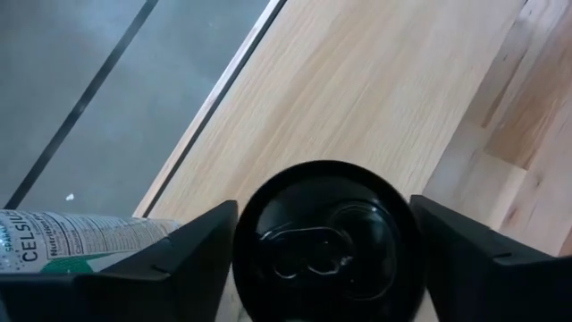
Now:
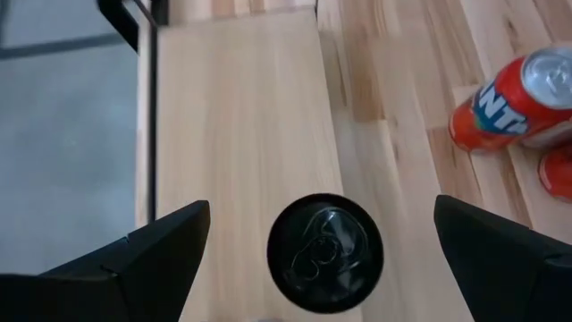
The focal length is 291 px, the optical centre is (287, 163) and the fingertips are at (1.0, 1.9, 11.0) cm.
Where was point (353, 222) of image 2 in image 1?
[394, 239]
